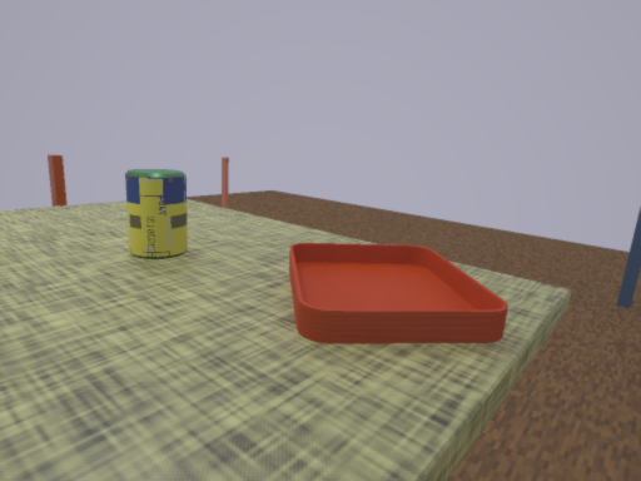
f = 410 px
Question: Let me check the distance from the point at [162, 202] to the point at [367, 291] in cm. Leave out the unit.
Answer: 27.7

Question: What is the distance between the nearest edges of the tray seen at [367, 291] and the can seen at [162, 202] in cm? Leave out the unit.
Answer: 14.7

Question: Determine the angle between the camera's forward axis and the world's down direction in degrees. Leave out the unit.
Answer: 76

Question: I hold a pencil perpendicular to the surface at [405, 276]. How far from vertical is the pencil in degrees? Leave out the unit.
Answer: 0

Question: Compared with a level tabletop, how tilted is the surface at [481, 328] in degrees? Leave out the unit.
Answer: 90

